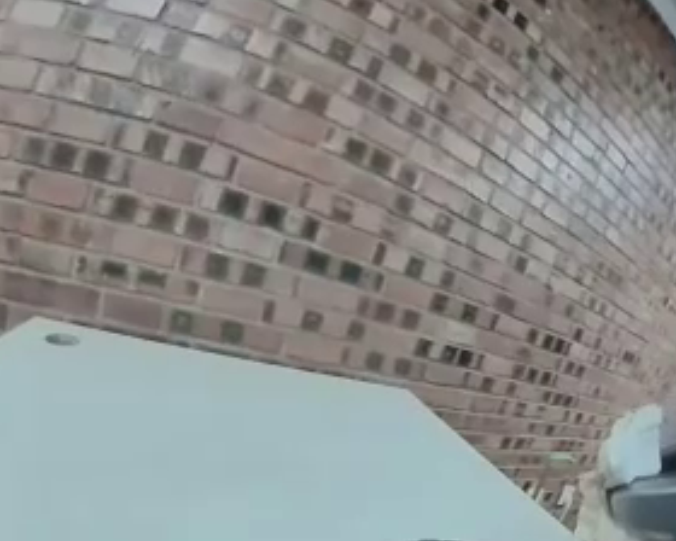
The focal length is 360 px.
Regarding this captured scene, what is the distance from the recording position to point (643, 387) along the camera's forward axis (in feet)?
3.998

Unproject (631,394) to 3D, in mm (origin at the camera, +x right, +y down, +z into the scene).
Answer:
(1272, 498, 1190)

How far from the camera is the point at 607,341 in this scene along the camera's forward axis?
1.085 metres

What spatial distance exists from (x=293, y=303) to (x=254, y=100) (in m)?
0.403

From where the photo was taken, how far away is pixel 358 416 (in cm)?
60.9

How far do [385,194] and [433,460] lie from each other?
1.817 ft

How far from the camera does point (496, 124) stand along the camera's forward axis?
0.866 metres

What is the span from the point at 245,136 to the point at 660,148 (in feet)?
4.727

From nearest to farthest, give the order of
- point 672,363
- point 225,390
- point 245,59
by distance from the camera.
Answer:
1. point 225,390
2. point 245,59
3. point 672,363

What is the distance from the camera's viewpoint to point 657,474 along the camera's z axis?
0.125 meters

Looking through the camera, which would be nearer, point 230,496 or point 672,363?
point 230,496

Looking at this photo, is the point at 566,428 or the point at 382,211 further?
the point at 566,428

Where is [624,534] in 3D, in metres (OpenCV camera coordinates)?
(0.148, 0.137, 0.119)

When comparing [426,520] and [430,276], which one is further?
[430,276]

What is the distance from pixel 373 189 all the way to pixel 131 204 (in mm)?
467

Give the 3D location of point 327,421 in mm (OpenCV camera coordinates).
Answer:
(-25, 238, 555)

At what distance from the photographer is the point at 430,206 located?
0.839 meters

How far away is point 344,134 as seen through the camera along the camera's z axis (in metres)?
0.771

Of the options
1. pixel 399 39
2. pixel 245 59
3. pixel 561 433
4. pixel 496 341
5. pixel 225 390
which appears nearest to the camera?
pixel 225 390

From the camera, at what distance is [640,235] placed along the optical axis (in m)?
1.085

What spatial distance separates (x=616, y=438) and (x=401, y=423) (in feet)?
1.698

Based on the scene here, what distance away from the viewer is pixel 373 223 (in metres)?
0.806

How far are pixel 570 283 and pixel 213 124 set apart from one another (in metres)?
1.037
